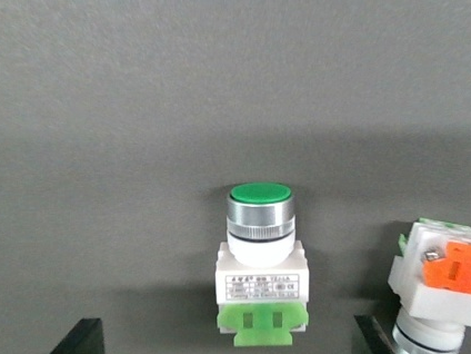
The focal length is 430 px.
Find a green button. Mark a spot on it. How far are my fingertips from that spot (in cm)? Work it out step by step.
Where the fingertips would meet: at (229, 345), depth ≈ 16.4 cm
Green button: at (257, 192), depth ≈ 17.6 cm
Forward = object depth − fingertip depth = 17.6 − 16.4 = 1.2 cm
Right of the fingertips ≈ 1.1 cm
Down from the fingertips ≈ -5.9 cm
Distance = √(forward² + right² + down²) = √(1.2² + 1.1² + (-5.9)²) = 6.1 cm
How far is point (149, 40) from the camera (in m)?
0.171
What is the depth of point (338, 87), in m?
0.177
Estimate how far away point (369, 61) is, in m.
0.175
